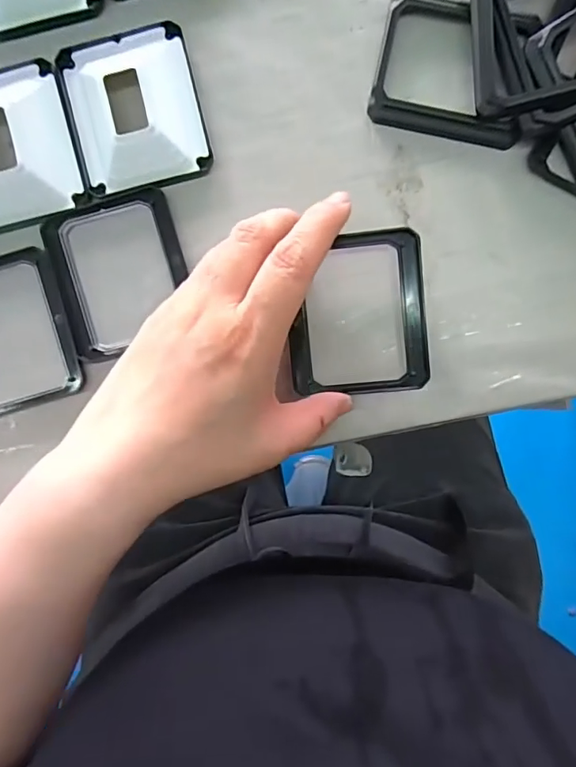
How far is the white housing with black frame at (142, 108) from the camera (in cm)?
25.5
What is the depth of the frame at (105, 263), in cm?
26.5
